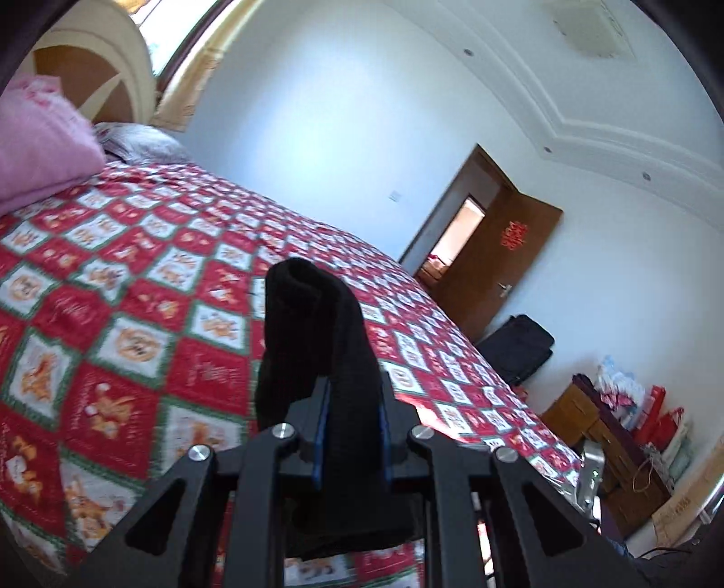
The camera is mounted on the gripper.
Operator: Is a black bag visible? Reply YES or NO.
Robot: YES.
Operator: what's the real distance the spot at pixel (166, 261) to the brown door at (510, 258)
In m, please. Answer 'n/a' if you can't see it.
Robot: About 3.01 m.
